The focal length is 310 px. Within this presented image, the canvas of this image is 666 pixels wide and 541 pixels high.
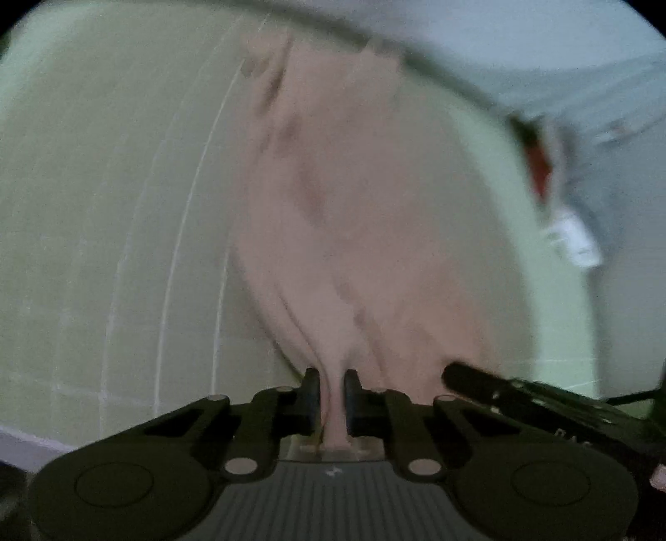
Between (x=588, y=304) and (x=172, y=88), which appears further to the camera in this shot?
(x=588, y=304)

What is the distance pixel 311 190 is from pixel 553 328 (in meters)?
0.423

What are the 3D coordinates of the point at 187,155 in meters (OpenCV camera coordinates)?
(-0.121, -0.128, 0.225)

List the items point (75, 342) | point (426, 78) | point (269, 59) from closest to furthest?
point (75, 342) → point (269, 59) → point (426, 78)

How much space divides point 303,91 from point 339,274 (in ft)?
0.736

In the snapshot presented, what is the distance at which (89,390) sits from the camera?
15.4 centimetres

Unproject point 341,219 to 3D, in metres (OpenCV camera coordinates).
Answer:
(0.010, -0.075, 0.267)

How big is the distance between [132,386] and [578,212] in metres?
0.700

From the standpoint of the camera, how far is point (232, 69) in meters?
0.272

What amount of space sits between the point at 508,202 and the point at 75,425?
609mm

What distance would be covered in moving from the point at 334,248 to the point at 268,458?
0.691 ft

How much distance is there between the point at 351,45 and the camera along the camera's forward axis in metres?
0.395

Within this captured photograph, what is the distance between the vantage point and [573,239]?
0.459 metres

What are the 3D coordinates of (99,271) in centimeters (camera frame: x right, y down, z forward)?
(-16.1, -2.4, 17.5)

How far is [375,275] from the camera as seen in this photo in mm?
265

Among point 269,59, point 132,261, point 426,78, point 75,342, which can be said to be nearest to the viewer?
point 75,342

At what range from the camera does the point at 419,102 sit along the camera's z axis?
41.3 cm

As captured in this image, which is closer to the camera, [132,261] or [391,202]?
[132,261]

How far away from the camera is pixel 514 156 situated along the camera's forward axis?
538 millimetres

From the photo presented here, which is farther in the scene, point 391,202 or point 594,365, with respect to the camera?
point 594,365

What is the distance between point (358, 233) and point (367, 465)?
0.766ft

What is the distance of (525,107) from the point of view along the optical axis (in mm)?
463

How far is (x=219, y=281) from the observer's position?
21.2cm
